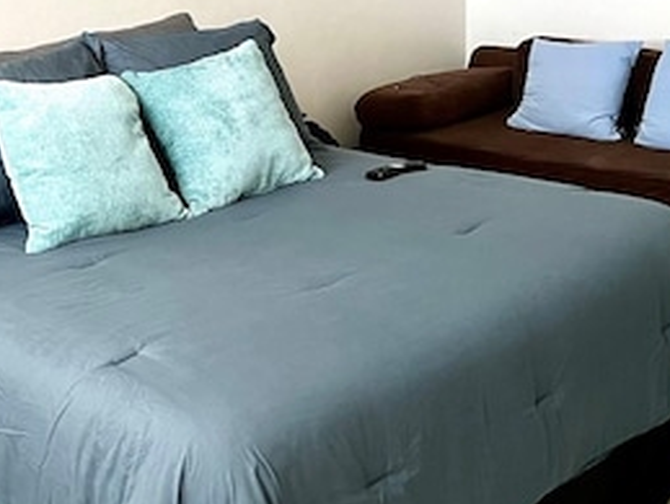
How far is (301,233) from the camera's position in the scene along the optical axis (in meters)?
2.85

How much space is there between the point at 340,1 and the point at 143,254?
2263 millimetres

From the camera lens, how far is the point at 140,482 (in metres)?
1.96

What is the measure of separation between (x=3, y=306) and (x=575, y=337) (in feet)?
3.66

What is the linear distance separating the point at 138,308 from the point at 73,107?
0.72 m

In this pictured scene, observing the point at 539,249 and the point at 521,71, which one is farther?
the point at 521,71

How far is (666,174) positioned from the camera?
399 cm

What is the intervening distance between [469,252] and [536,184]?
606 mm

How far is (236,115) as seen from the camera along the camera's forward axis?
10.4ft

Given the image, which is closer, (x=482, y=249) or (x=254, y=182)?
(x=482, y=249)

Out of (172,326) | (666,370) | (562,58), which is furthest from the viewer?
(562,58)

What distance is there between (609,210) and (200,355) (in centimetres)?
117

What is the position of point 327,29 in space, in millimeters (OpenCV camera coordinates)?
(-29, -850, 4697)

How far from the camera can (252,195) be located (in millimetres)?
3166

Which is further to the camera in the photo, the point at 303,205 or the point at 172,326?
the point at 303,205

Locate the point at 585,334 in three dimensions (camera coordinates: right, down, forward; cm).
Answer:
(49, 16, 251)

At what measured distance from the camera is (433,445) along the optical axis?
85.7 inches

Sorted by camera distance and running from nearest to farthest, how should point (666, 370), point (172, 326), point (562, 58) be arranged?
1. point (172, 326)
2. point (666, 370)
3. point (562, 58)

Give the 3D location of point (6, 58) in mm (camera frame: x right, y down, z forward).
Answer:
(-870, -511, 3206)

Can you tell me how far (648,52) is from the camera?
4634 millimetres

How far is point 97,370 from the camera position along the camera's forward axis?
214 cm

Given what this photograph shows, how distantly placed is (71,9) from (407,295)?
1918 mm

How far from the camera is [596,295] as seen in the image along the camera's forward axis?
2567 mm
